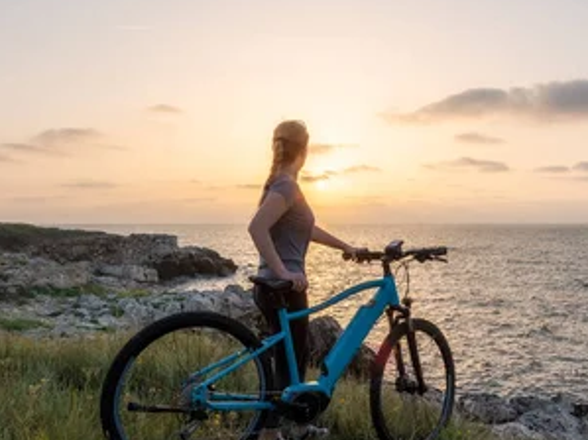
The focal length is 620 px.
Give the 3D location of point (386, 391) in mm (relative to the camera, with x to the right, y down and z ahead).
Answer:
(986, 1830, 6414)

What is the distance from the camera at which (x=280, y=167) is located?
5.33 metres

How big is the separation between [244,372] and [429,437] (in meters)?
1.96

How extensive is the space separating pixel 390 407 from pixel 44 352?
5.14 metres

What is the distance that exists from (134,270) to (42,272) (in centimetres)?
1501

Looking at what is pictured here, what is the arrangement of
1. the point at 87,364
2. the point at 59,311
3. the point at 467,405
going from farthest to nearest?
the point at 59,311
the point at 467,405
the point at 87,364

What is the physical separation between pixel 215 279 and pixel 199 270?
12.8ft

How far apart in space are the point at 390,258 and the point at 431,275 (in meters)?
57.2

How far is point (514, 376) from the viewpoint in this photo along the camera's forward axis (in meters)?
21.5

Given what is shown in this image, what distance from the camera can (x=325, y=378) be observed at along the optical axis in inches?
210

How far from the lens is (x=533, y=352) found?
2514cm

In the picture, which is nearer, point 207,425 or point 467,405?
point 207,425

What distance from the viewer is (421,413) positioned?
20.2 ft

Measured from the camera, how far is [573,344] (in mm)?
26564

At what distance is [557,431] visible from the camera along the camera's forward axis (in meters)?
13.9

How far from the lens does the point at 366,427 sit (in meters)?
6.12

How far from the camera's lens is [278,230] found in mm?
5451

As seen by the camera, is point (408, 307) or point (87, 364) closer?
point (408, 307)

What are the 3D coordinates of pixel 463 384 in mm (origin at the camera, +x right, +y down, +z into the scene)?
(5836, 5668, 20657)

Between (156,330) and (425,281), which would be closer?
(156,330)

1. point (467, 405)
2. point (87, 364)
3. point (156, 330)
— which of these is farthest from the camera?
point (467, 405)

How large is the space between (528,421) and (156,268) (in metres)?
45.6

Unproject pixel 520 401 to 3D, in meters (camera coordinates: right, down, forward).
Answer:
(6.43, 5.18, 16.91)
